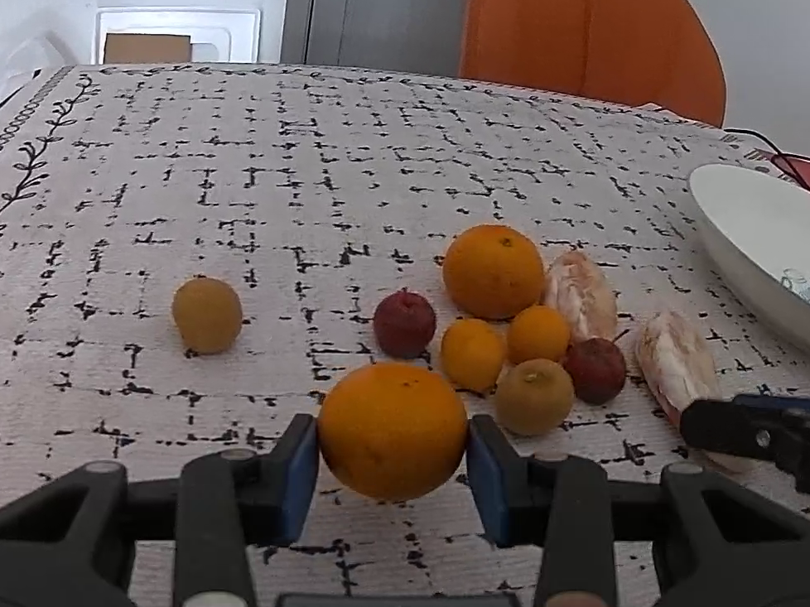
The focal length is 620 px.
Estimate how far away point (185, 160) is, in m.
0.33
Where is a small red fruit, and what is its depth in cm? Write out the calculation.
Location: (404, 318)
Endpoints: (373, 314), (432, 336)
Apparent size = √((432 − 373)² + (336 − 314)²) = 63 px
Actual size ≈ 2.3 cm
Distance = focal length × actual size / apparent size = 620 × 2.3 / 63 = 22.6 cm
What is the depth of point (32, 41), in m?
1.30
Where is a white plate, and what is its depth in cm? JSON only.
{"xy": [800, 262], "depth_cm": 35.5}
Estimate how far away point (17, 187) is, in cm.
28.0
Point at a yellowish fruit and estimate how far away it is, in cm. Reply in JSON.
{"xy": [391, 423], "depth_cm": 13.5}
